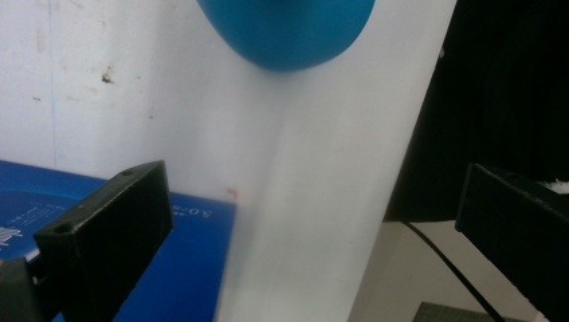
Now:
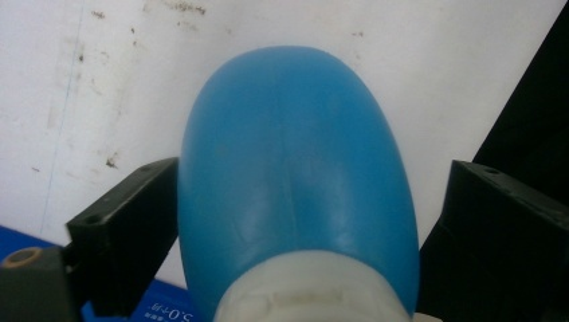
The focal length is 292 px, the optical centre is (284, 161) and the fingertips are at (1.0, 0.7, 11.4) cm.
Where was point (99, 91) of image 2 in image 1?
[80, 4]
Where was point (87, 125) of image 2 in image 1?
[76, 43]
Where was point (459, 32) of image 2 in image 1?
out of view
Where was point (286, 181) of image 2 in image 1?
out of view
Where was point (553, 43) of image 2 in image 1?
out of view
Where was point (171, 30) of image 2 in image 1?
out of view
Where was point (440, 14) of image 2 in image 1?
out of view
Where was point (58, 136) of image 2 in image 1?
[50, 59]
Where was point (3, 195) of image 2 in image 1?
[12, 131]
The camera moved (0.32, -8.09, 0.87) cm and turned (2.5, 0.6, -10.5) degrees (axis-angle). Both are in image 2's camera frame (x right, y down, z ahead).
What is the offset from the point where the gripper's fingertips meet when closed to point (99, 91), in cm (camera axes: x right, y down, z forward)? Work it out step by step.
Same point in image 1: (80, 4)
Lens distortion: small
Corrected for the turn = (80, 4) rotated by (-2.5, -0.6, 10.5) degrees = (111, -15)
Shift in y = -15 - 91 = -106 px
Pixels from centre = -15 - 161 = -176 px
Depth = (focal length × move down - pixels from centre × move ahead) / shift = (292 × (-8.09) - (-176) × 0.87) / (-106) = (-2362.28 - (-153.12)) / (-106) = -2209.16 / (-106) = 20.8 cm
Right of the camera = (x - centre x) × depth / focal length = (99 - 284) × 20.8 / 292 = -13.2 cm
Down from the camera = (y - centre y) × depth / focal length = (91 - 161) × 20.8 / 292 = -5.0 cm
Offset = (right, down, depth) - fingertips = (-13.2, -5.0, 20.8) - (1.0, 0.7, 11.4) = (-14.2, -5.7, 9.4) cm
Would closing now pinch that exact spot? no
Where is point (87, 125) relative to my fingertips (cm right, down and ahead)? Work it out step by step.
Same point in image 1: (76, 43)
Lens distortion: small
Corrected for the turn = (76, 43) rotated by (-2.5, -0.6, 10.5) degrees = (99, 21)
Shift in y = 21 - 125 = -104 px
Pixels from centre = 21 - 161 = -140 px
Depth = (focal length × move down - pixels from centre × move ahead) / shift = (292 × (-8.09) - (-140) × 0.87) / (-104) = (-2362.28 - (-121.8)) / (-104) = -2240.48 / (-104) = 21.5 cm
Right of the camera = (x - centre x) × depth / focal length = (87 - 284) × 21.5 / 292 = -14.5 cm
Down from the camera = (y - centre y) × depth / focal length = (125 - 161) × 21.5 / 292 = -2.7 cm
Offset = (right, down, depth) - fingertips = (-14.5, -2.7, 21.5) - (1.0, 0.7, 11.4) = (-15.5, -3.4, 10.1) cm
Would closing now pinch that exact spot? no
